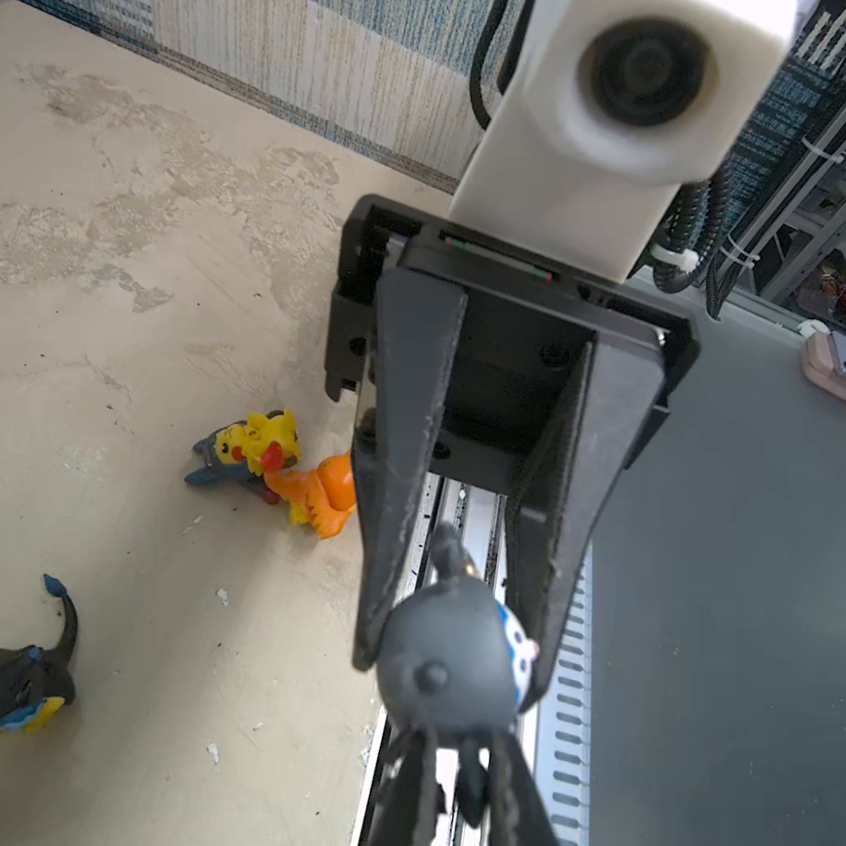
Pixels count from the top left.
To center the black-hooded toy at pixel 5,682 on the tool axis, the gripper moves 195 millimetres left and 102 millimetres down.
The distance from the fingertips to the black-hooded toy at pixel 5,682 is 246 millimetres.
